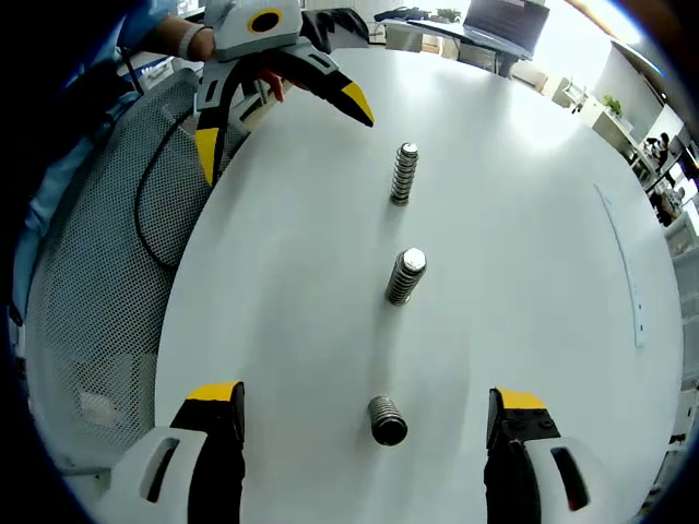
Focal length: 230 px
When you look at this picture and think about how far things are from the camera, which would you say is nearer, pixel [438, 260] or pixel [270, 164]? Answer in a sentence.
I'd say pixel [438, 260].
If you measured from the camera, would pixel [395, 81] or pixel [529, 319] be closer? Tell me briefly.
Closer: pixel [529, 319]
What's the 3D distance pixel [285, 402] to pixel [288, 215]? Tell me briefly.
Looks like 14.9 cm.
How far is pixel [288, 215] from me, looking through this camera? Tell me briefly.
18.9 cm from the camera.
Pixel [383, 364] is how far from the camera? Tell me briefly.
Roughly 14.8 cm from the viewpoint.
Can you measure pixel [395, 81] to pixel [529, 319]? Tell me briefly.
About 41.5 cm.
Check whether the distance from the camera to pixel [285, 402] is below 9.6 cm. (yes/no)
no
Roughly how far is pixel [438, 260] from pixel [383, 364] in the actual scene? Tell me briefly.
roughly 8.9 cm
